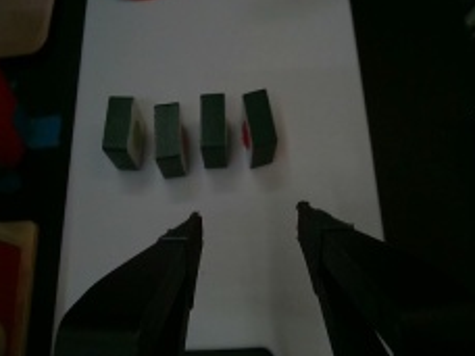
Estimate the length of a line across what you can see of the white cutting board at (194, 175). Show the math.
Actual span ~ 26.3 cm
Endpoints: (72, 165), (375, 192)
Apparent span = sqrt((375 - 72)**2 + (192 - 165)**2) = 304 px
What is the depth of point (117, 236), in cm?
26.9
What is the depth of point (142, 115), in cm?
29.4
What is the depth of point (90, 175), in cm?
28.0
